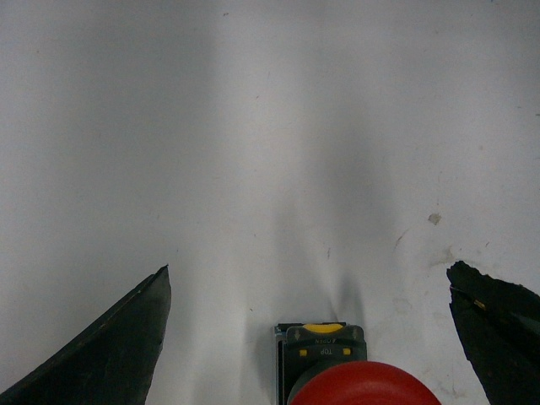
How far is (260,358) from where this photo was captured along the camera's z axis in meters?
0.129

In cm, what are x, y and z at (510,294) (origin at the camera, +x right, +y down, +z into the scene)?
(5.7, 2.0, 8.3)

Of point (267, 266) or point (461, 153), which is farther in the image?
point (461, 153)

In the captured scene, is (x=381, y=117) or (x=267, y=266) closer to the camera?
(x=267, y=266)

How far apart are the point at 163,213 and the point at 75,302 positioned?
0.150 ft

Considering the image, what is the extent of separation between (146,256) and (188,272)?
18mm

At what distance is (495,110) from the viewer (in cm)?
16.7

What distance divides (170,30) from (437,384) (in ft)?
0.623

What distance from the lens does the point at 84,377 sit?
6.5 centimetres

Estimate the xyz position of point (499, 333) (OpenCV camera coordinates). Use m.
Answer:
(0.052, 0.029, 0.079)

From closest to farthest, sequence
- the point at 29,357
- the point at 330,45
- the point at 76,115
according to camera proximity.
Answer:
1. the point at 29,357
2. the point at 76,115
3. the point at 330,45

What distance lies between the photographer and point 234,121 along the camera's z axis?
0.493 ft

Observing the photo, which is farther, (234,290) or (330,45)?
(330,45)

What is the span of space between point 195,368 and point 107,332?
0.196 feet

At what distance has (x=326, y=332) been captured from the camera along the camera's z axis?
112 millimetres

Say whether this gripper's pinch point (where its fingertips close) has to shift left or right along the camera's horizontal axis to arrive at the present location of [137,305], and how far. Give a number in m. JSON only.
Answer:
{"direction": "left", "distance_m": 0.042}

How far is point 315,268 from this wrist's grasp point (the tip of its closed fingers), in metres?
0.040

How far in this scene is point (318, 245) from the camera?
0.466ft

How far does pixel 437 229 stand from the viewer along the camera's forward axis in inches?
5.88

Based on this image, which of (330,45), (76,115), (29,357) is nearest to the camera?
(29,357)

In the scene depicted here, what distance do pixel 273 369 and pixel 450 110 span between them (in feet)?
0.468

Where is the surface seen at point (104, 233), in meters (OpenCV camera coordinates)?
(-0.068, 0.009, 0.133)

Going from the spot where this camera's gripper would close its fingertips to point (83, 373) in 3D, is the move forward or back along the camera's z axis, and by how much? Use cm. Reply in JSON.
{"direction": "back", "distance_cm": 3.5}

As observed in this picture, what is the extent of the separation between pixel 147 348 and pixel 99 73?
0.123 m

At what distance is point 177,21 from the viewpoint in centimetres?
16.0

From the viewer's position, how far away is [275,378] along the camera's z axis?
122 mm

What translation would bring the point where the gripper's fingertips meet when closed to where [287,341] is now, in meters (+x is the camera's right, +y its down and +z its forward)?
(-0.005, 0.020, 0.010)
